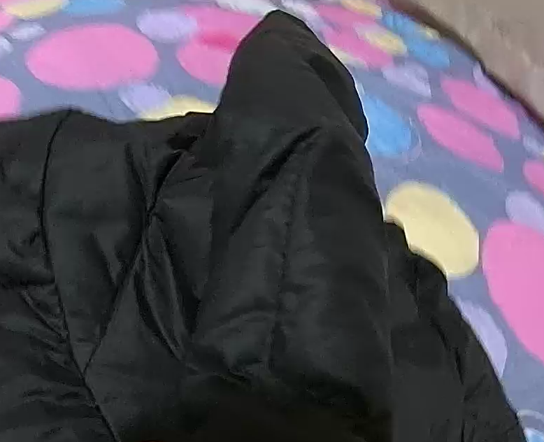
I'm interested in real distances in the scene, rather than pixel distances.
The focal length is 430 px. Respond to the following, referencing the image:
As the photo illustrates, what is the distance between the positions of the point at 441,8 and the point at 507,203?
59.2 cm

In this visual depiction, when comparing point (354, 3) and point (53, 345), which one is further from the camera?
point (354, 3)

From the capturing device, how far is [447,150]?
1.600 ft

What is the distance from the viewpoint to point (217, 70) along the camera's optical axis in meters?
0.474

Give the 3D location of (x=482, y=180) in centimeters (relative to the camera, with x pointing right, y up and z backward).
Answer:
(24.9, 5.3, -46.9)

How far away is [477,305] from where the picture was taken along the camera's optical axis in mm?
330

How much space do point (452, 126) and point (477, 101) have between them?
0.165m

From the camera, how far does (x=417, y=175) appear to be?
16.85 inches

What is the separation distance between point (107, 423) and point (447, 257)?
304mm

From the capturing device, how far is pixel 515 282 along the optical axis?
36.1 cm

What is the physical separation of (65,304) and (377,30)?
77.2 cm

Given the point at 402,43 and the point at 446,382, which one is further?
the point at 402,43

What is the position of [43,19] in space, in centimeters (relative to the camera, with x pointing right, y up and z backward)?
(-30.9, 28.5, -48.8)

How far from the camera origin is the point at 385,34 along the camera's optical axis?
2.471 ft

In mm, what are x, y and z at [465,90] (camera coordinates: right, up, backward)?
(328, 229, -664)

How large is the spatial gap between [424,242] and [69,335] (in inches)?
11.62

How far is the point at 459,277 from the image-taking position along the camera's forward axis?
34.5cm

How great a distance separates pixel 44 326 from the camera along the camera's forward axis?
0.584ft

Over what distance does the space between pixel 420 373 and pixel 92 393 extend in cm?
15.8

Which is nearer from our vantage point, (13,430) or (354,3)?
(13,430)

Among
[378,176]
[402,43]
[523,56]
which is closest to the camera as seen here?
[378,176]

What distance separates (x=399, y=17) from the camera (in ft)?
2.848

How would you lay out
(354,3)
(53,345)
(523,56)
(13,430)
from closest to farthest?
(13,430), (53,345), (523,56), (354,3)
